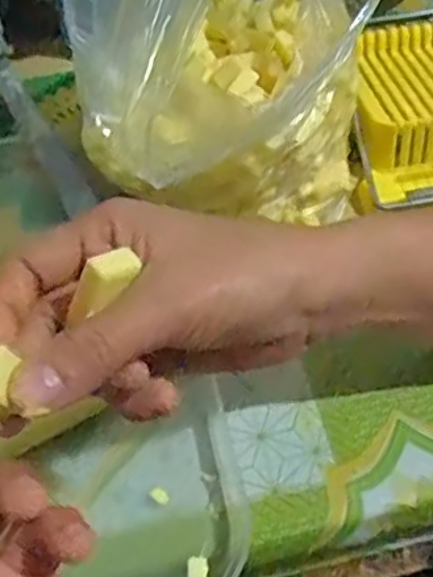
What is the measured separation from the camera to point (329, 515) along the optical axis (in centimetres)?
34.3

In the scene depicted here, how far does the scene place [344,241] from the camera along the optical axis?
11.33 inches

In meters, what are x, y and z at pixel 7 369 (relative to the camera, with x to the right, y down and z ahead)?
(-0.066, 0.025, 0.240)

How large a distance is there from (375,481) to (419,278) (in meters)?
0.108

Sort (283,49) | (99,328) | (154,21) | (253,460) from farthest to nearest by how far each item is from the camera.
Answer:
(283,49) → (253,460) → (154,21) → (99,328)

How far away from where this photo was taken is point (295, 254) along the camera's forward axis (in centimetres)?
27.6

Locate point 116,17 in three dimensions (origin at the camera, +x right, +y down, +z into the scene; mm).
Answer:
(-46, -125, 336)

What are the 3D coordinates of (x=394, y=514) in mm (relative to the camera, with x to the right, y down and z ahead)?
(81, 102, 345)

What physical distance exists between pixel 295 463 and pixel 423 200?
0.174 meters

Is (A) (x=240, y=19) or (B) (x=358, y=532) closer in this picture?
(B) (x=358, y=532)

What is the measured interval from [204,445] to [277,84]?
0.188 meters

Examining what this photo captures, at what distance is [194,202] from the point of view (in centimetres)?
38.8

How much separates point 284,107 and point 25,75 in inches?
11.46

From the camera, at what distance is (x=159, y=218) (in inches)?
10.86

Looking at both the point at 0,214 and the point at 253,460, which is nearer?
the point at 253,460

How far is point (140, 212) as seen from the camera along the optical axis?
27.7cm

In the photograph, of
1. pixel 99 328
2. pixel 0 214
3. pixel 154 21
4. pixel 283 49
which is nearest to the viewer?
pixel 99 328

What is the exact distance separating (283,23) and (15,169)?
0.194m

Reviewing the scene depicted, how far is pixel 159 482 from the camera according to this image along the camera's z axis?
0.353 m

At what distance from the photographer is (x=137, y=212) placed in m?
0.276

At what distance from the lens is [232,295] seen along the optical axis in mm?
262

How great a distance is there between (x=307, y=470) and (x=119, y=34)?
221mm

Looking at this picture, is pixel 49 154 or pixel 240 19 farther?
pixel 49 154
